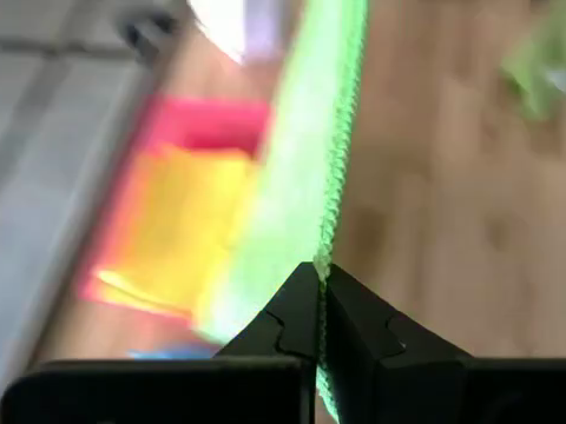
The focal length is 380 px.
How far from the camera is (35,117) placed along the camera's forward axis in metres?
1.887

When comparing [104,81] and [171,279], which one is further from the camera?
[104,81]

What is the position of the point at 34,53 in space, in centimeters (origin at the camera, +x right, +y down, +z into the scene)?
(-133.2, -85.1, 205.6)

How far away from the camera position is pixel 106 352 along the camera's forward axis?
429 millimetres

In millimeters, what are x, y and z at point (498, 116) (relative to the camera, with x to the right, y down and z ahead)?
(258, -115, 452)

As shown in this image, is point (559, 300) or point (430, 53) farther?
point (430, 53)

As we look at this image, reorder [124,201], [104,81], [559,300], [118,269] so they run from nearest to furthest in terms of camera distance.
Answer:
[559,300] → [118,269] → [124,201] → [104,81]

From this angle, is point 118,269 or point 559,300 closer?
point 559,300

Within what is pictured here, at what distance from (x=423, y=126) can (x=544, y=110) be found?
139 mm

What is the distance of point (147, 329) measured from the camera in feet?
1.412

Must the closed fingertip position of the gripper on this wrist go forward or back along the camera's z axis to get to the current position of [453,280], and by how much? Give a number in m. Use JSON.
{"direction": "forward", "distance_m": 0.284}

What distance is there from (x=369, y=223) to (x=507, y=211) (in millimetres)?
148

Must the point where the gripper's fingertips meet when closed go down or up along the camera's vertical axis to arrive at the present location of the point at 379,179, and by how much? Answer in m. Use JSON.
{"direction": "up", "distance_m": 0.058}

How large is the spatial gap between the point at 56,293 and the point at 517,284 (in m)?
0.524

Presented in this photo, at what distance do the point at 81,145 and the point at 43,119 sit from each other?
30.0cm

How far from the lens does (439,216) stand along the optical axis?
42.1cm

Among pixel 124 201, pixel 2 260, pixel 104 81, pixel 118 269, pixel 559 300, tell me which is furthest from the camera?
pixel 104 81

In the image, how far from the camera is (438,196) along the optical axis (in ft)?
1.410

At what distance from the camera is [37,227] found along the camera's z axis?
164.3 cm

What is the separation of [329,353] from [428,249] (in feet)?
1.160

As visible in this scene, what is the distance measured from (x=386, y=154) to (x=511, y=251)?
0.566 ft

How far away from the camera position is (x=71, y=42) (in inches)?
80.35

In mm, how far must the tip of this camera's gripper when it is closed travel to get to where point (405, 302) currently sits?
316

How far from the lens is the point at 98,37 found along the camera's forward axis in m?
2.021

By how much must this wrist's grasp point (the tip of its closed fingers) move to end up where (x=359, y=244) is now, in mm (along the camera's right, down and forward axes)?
(73, 16, 316)

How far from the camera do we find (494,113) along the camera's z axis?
454 millimetres

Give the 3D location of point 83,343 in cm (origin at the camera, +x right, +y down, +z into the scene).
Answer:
(-23.0, 15.2, 43.9)
